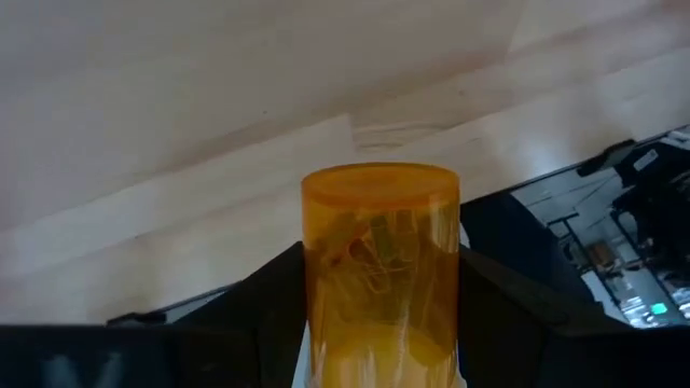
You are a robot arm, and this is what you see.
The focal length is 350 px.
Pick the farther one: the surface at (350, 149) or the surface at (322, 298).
The surface at (350, 149), I'd say.
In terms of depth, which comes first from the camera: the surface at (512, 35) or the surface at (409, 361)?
The surface at (409, 361) is closer.
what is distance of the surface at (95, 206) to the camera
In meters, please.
About 0.172 meters.
